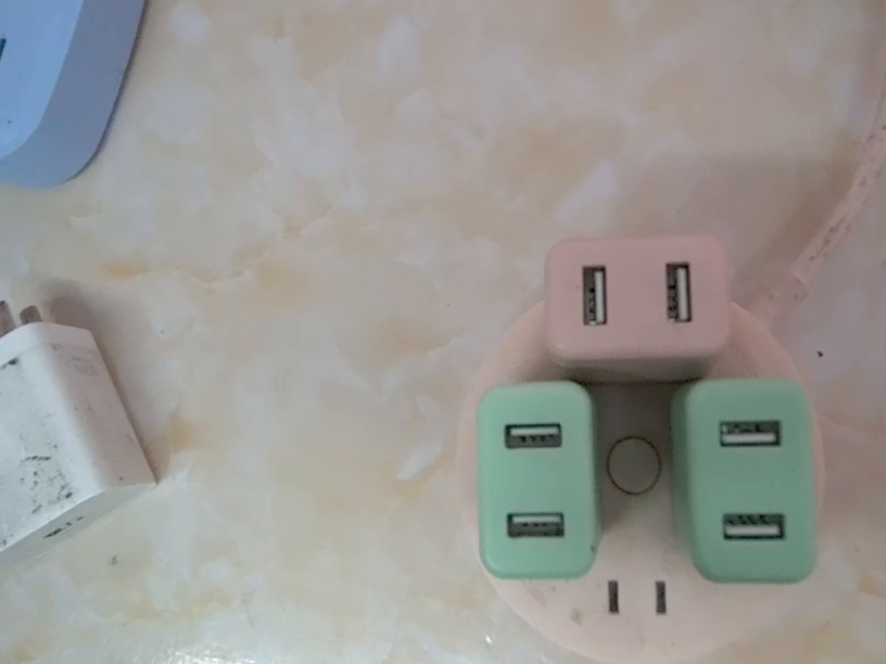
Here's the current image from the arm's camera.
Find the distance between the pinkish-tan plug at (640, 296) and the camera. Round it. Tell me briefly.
Depth: 0.16 m.
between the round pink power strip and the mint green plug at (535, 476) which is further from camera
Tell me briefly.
That's the round pink power strip.
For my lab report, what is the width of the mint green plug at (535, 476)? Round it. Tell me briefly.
Something like 0.03 m.
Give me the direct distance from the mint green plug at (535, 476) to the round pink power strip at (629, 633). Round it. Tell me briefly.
approx 0.06 m
